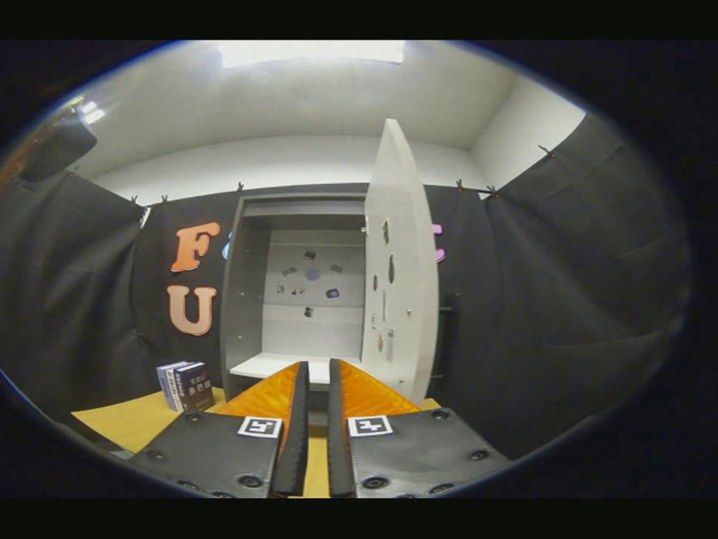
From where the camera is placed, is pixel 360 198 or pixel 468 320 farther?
pixel 468 320

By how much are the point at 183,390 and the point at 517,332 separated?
1.472m

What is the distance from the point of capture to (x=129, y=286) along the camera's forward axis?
3.423 ft

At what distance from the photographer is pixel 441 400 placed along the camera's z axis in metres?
1.000

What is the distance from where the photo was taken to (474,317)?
1098 mm

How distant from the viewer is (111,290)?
0.902 meters

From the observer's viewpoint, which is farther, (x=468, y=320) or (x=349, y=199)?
(x=468, y=320)

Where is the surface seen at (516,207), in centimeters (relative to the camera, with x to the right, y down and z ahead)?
(89.8, -39.7, 112.9)

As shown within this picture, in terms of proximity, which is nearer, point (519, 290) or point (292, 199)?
point (292, 199)

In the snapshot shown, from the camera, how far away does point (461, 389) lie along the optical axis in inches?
39.76

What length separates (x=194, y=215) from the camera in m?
1.240

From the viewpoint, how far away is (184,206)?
1262 millimetres

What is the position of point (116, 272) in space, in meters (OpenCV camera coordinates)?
(-1.472, -0.004, 0.950)

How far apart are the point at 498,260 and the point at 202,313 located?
1.631m

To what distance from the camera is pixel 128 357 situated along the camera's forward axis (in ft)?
2.949

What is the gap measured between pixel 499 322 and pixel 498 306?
94mm

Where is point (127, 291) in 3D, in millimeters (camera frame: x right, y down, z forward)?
(-1438, 144, 1021)

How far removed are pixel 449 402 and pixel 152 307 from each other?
1784mm

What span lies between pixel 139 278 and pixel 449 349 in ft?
6.091

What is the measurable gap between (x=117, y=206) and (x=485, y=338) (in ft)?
7.624

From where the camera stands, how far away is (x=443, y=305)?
1.114 meters
